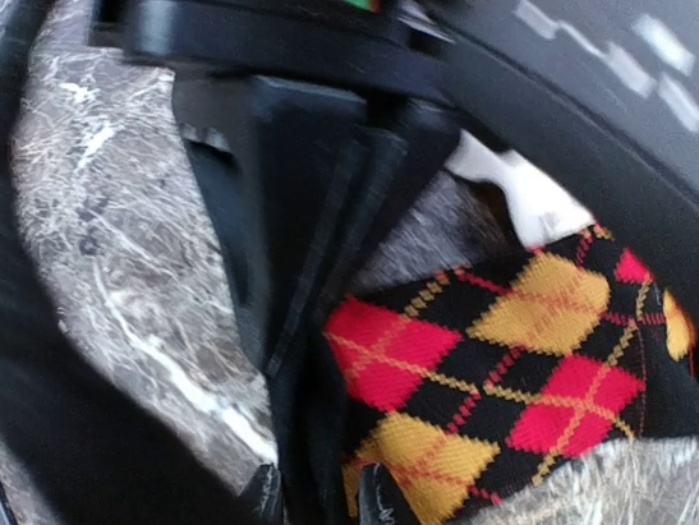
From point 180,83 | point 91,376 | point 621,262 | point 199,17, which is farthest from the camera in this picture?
point 621,262

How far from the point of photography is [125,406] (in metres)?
0.112

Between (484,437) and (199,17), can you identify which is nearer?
(199,17)

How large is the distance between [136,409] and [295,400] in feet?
0.161

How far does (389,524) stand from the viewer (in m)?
0.068

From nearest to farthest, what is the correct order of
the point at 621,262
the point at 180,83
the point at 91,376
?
the point at 180,83, the point at 91,376, the point at 621,262

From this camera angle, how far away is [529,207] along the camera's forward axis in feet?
0.546

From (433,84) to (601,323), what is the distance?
111 mm

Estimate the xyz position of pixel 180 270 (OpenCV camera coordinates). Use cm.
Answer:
(-5.6, 0.3, 13.9)

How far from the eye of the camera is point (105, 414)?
10.9cm

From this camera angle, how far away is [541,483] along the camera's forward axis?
117mm

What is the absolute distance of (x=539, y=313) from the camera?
139 mm

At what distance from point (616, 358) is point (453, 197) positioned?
90 millimetres

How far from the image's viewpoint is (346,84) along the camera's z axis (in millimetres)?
69

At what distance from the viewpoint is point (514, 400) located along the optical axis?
0.125 metres

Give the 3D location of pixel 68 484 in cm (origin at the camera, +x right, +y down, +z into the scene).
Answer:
(-7.9, 6.4, 9.6)

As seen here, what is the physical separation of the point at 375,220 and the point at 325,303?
0.080 ft

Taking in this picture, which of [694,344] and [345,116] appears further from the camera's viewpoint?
[694,344]

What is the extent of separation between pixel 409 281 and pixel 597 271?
75mm

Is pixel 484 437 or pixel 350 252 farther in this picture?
pixel 484 437

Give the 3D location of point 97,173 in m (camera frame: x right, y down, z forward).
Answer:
(-0.103, -0.037, 0.157)

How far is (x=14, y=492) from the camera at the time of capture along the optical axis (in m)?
0.090

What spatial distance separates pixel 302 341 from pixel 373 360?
0.028m
